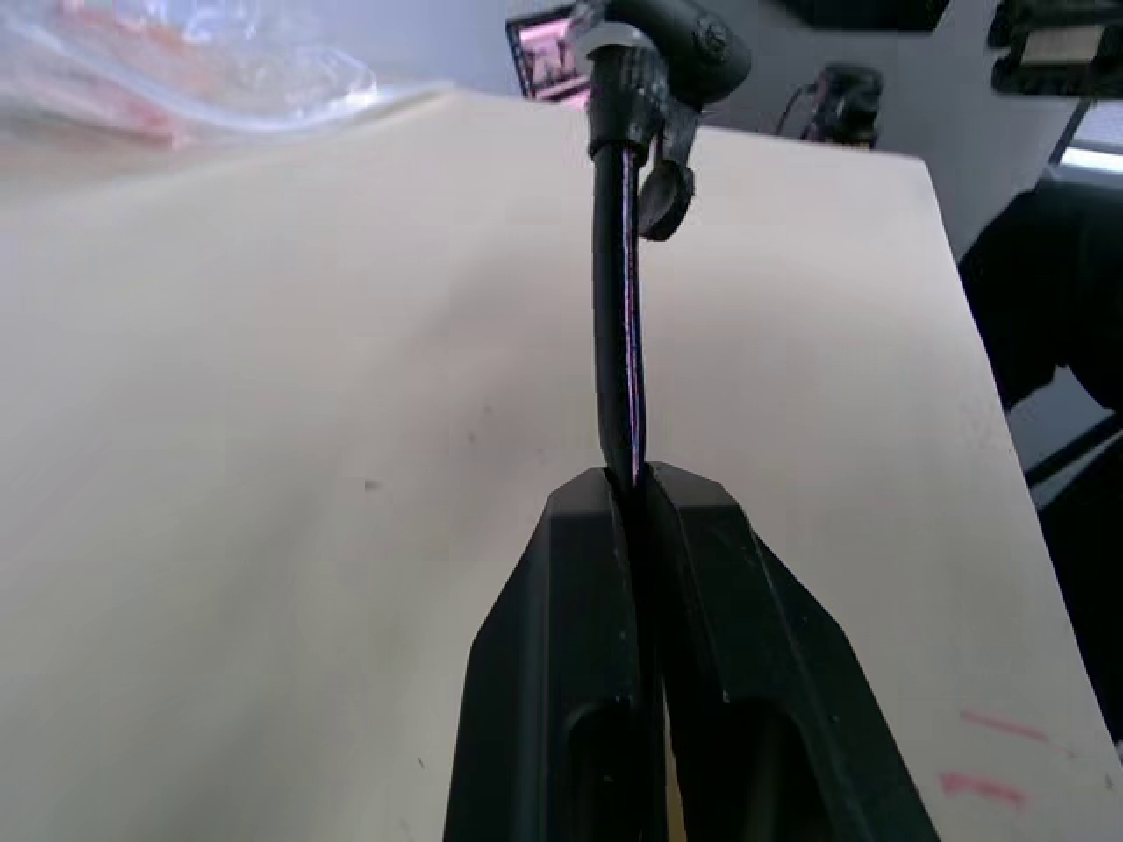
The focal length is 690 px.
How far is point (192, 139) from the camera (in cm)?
42.0
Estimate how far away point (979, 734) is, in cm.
16.7
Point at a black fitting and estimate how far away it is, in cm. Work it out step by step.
Position in the image: (629, 95)
Edges: (588, 103), (665, 106)
Size in the image = √((665 - 588)² + (106 - 103)²) = 77 px
Real size ≈ 1.2 cm
Distance from the camera = focal length · real size / size in the image = 690 · 1.2 / 77 = 10.8 cm
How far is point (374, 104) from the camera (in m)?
0.505
